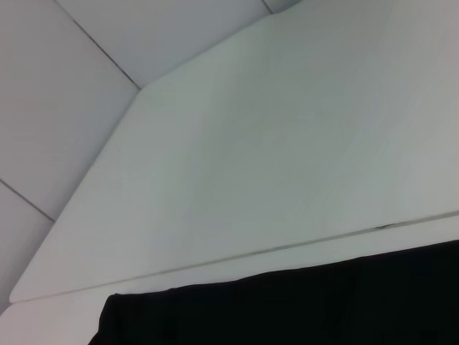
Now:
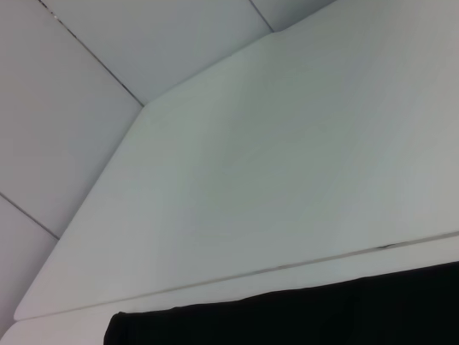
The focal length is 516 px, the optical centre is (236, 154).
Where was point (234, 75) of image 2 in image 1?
[232, 58]
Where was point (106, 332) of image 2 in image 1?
[101, 313]
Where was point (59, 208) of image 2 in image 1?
[55, 191]
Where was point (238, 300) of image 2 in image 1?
[234, 281]
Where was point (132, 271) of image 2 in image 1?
[128, 253]
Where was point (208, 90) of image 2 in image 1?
[206, 73]
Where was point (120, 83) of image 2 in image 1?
[117, 66]
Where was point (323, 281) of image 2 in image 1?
[321, 261]
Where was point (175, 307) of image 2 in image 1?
[171, 288]
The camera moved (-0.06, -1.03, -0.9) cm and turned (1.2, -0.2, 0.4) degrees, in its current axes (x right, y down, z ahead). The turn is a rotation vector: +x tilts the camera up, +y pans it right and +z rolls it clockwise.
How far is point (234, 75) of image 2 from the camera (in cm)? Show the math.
Match in image 1: (232, 58)
Lens distortion: small
Without the rotation = (232, 58) rotated by (-1.2, 0.2, -0.4) degrees = (233, 69)
Disparity in y = 69 − 75 = -6 px, too small to triangulate
Estimated depth ≈ 99.7 cm
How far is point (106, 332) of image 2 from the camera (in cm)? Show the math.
Match in image 1: (101, 313)
Lens distortion: small
Without the rotation = (101, 313) rotated by (-1.2, 0.2, -0.4) degrees = (103, 326)
Disparity in y = 326 − 332 = -6 px, too small to triangulate
Estimated depth ≈ 64.8 cm
